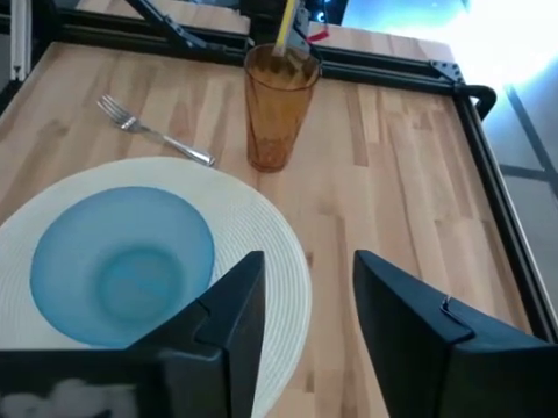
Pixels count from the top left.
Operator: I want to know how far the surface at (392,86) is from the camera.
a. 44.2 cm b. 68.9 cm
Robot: b
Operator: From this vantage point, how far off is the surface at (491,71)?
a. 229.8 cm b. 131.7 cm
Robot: a
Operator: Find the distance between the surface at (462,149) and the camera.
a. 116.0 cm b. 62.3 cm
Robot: b
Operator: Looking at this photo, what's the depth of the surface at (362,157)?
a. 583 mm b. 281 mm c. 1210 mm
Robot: a
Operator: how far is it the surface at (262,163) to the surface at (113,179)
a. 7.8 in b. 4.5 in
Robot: a
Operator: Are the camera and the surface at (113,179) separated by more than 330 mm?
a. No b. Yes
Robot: b
